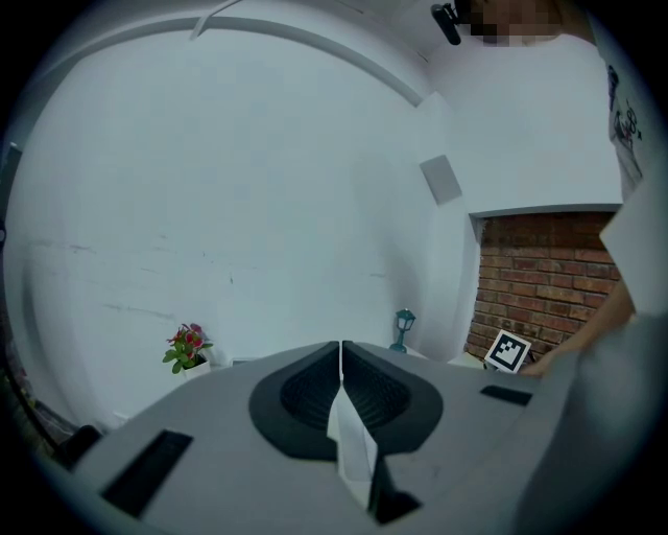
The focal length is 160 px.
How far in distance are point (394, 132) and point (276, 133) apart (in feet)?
1.817

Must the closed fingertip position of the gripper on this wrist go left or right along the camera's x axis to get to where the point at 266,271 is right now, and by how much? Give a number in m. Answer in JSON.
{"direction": "left", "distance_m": 0.198}

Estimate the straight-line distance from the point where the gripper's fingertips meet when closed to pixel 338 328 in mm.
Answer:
432

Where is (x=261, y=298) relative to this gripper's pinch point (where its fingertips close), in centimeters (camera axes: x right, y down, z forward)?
(-21.4, 3.6, 29.2)

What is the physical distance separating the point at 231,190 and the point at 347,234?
0.365 meters

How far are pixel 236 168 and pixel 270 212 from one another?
161mm

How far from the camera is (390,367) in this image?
7.1 centimetres

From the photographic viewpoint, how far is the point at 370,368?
0.076m

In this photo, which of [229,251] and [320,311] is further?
[320,311]

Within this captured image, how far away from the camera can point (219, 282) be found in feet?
1.156

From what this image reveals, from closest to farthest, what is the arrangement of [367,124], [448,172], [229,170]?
1. [229,170]
2. [367,124]
3. [448,172]

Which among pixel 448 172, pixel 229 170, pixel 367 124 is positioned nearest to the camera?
pixel 229 170

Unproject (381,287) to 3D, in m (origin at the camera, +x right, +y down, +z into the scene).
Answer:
(0.170, 0.085, 0.585)

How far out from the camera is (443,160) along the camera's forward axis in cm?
56.0

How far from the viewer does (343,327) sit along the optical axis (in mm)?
521

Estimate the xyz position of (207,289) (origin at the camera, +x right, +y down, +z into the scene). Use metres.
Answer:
(-0.335, 0.063, 0.338)

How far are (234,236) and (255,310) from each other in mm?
207

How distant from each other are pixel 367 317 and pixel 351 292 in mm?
128

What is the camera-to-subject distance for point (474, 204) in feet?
1.956

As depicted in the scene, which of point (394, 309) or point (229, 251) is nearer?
point (229, 251)

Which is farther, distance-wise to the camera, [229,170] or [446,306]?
[446,306]

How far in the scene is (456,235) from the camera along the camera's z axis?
642 mm

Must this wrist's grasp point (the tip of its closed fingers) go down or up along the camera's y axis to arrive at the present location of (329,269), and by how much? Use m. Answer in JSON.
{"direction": "up", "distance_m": 0.043}

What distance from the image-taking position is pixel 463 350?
26.56 inches

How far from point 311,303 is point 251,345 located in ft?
0.711

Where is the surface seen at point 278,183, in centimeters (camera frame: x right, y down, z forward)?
(-16.7, -23.4, 40.3)

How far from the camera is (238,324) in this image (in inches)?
14.80
